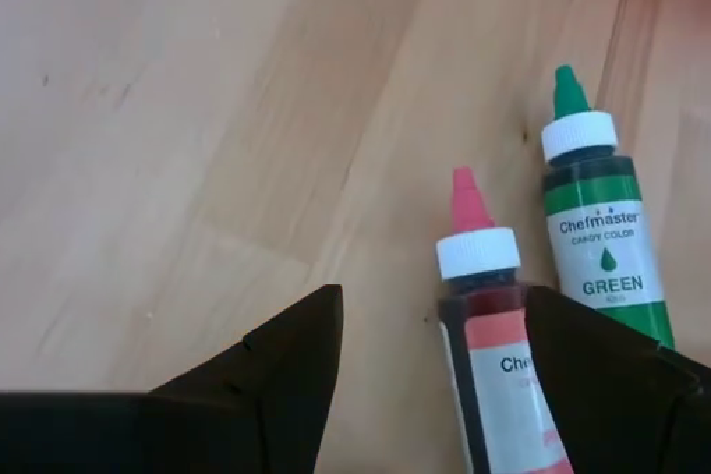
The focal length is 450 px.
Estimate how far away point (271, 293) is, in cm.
16.2
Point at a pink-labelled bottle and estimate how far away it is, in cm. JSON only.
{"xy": [488, 322], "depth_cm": 14.7}
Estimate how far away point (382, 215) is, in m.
0.180
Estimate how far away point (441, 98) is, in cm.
20.0
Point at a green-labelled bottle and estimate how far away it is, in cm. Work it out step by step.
Position in the image: (597, 237)
Edges: (547, 222), (642, 201)
Apparent size = sqrt((642 - 547)^2 + (222 - 201)^2) = 97 px
True size ≈ 3.6 cm
Depth = focal length * true size / apparent size = 450 * 3.6 / 97 = 16.7 cm
